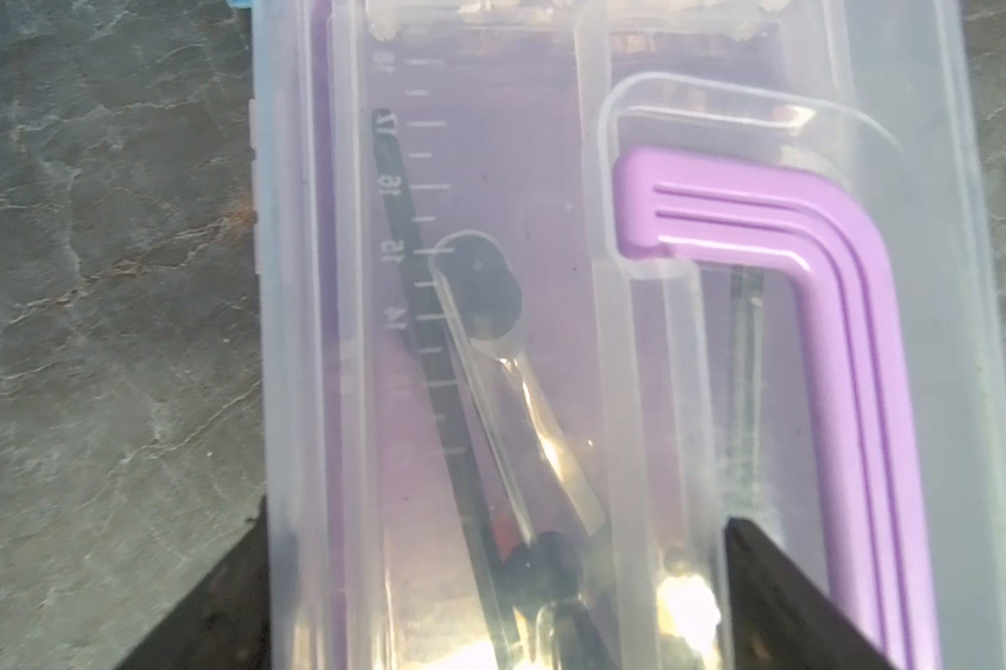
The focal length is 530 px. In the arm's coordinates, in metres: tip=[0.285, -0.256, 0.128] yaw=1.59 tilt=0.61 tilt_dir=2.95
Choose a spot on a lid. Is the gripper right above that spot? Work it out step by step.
Lid: at (620, 207)
Spot straight below the gripper: (444, 431)
Offset right in the picture ~ 0.024 m
Offset up in the picture ~ 0.059 m
Picture right, in the arm's axes = (cos(yaw), sin(yaw)) = (cos(1.59), sin(1.59)) = (-0.019, 1.000)
Picture up, in the arm's axes = (-sin(yaw), cos(yaw)) = (-1.000, -0.019)
Move = offset right * picture right + offset up * picture up = 0.024 * (-0.019, 1.000) + 0.059 * (-1.000, -0.019) = (-0.059, 0.023) m
Goal = tip + move = (0.285, -0.256) + (-0.059, 0.023) = (0.226, -0.233) m
Distance to move = sqrt((-0.059)**2 + 0.023**2) = 0.063 m
Lined up (within 0.02 m)? 0.063 >= 0.02, so no
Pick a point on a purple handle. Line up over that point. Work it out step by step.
Purple handle: at (713, 210)
Spot straight below the gripper: (444, 431)
Offset right in the picture ~ 0.041 m
Offset up in the picture ~ 0.058 m
Picture right, in the arm's axes = (cos(yaw), sin(yaw)) = (cos(1.59), sin(1.59)) = (-0.019, 1.000)
Picture up, in the arm's axes = (-sin(yaw), cos(yaw)) = (-1.000, -0.019)
Move = offset right * picture right + offset up * picture up = 0.041 * (-0.019, 1.000) + 0.058 * (-1.000, -0.019) = (-0.059, 0.040) m
Goal = tip + move = (0.285, -0.256) + (-0.059, 0.040) = (0.226, -0.216) m
Distance to move = sqrt((-0.059)**2 + 0.040**2) = 0.071 m
Lined up to begin with (within 0.02 m)? 0.071 >= 0.02, so no
